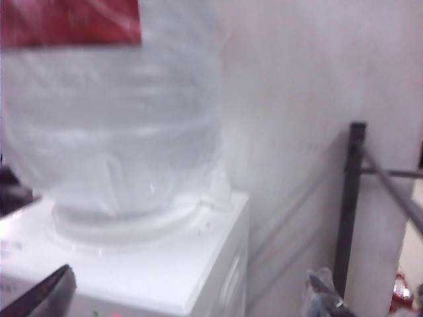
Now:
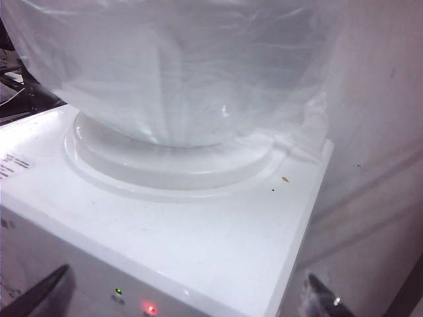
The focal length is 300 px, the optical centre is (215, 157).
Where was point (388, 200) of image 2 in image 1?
[299, 230]
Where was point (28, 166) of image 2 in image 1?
[19, 246]
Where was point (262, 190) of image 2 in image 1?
[191, 235]
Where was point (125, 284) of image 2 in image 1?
[99, 306]
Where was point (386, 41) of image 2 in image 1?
[265, 122]
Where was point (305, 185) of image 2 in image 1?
[221, 227]
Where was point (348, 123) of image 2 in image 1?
[257, 179]
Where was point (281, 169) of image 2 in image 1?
[206, 218]
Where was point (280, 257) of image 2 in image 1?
[199, 272]
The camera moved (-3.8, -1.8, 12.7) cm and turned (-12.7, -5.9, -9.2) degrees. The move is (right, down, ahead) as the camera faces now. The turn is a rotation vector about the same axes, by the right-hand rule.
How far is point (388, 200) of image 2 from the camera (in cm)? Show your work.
Same point in image 1: (299, 230)
Lens distortion: small
Without the rotation = (299, 230) rotated by (12.7, 5.9, 9.2) degrees = (322, 178)
Parallax in x = 322 - 388 = -66 px
Pixels from centre = 322 - 215 = 107 px
Depth = (focal length * move right - pixels from centre * move ahead) / parallax = (300 * (-3.8) - 107 * 12.7) / (-66) = (-1140 - 1358.9) / (-66) = -2498.9 / (-66) = 37.9 cm
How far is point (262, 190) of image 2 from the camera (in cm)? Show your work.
Same point in image 1: (191, 235)
Lens distortion: small
Without the rotation = (191, 235) rotated by (12.7, 5.9, 9.2) degrees = (216, 165)
Parallax in x = 216 - 262 = -46 px
Pixels from centre = 216 - 215 = 1 px
Depth = (focal length * move right - pixels from centre * move ahead) / parallax = (300 * (-3.8) - 1 * 12.7) / (-46) = (-1140 - 12.7) / (-46) = -1152.7 / (-46) = 25.1 cm
